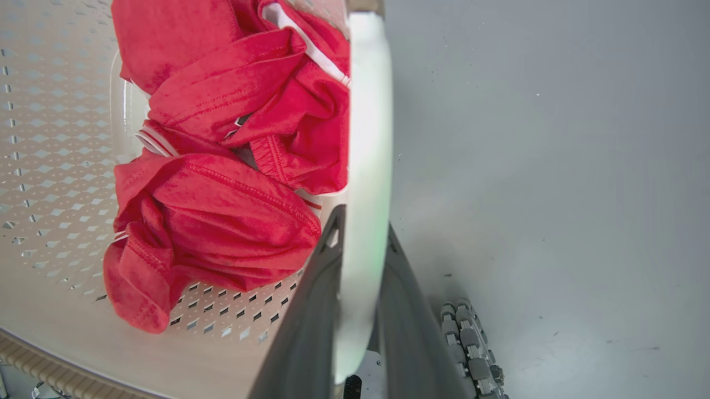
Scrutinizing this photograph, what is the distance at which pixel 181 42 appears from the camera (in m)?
0.183

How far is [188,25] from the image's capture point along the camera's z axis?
17.9 cm

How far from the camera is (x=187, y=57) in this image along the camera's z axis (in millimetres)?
185

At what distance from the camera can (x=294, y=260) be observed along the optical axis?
0.201m

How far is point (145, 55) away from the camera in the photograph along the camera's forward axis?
0.620ft
